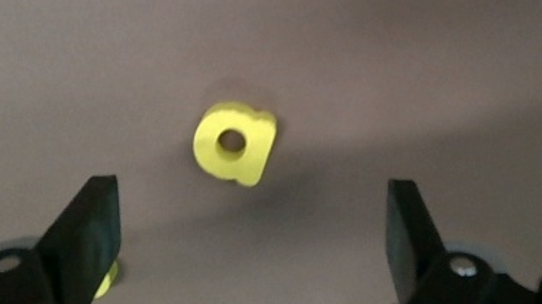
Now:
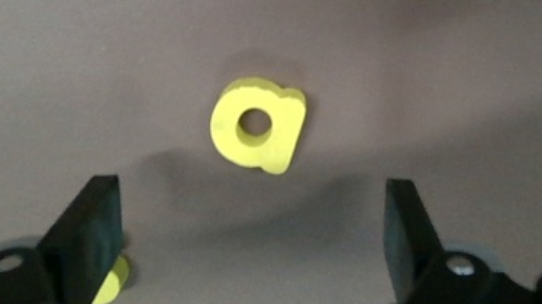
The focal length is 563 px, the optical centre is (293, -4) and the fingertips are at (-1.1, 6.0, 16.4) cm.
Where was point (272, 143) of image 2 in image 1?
[246, 159]
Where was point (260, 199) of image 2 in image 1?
[235, 206]
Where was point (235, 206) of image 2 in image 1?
[214, 212]
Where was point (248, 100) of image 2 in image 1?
[226, 122]
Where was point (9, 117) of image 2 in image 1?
[16, 131]
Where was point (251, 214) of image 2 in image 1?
[228, 220]
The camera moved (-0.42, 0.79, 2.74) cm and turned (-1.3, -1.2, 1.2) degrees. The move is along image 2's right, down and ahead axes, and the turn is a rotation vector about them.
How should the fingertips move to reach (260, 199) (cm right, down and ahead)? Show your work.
Same point in image 1: (235, 206)
Lens distortion: small
Corrected for the turn = (235, 206) rotated by (1.3, 1.2, -1.2) degrees = (252, 192)
Parallax in x = 252 − 260 = -8 px, too small to triangulate
Depth ≈ 17.0 cm
Right of the camera = (x − centre x) × depth / focal length = (260 − 293) × 17.0 / 563 = -1.0 cm
Down from the camera = (y − centre y) × depth / focal length = (199 − (-4)) × 17.0 / 563 = 6.1 cm
Offset = (right, down, depth) − fingertips = (-1.0, 6.1, 17.0) − (-1.1, 6.0, 16.4) = (0.1, 0.1, 0.6) cm
If I closed now, would that point be between the fingertips? maybe
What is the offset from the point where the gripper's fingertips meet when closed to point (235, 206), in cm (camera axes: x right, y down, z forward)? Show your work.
Same point in image 1: (214, 212)
Lens distortion: small
Corrected for the turn = (214, 212) rotated by (1.3, 1.2, -1.2) degrees = (231, 198)
Parallax in y = 198 − 206 = -8 px, too small to triangulate
Depth ≈ 17.1 cm
Right of the camera = (x − centre x) × depth / focal length = (235 − 293) × 17.1 / 563 = -1.8 cm
Down from the camera = (y − centre y) × depth / focal length = (206 − (-4)) × 17.1 / 563 = 6.4 cm
Offset = (right, down, depth) − fingertips = (-1.8, 6.4, 17.1) − (-1.1, 6.0, 16.4) = (-0.7, 0.4, 0.7) cm
If I closed now, would that point be between the fingertips? maybe
